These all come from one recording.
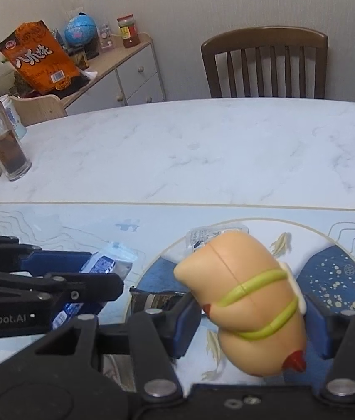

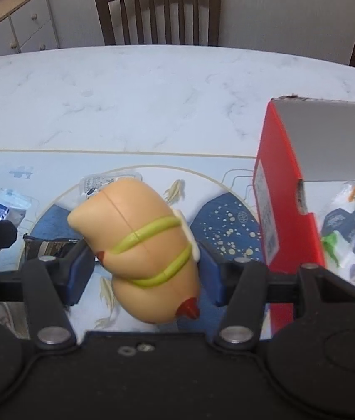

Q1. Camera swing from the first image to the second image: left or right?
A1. Right.

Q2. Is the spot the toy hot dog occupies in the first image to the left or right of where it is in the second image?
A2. Right.

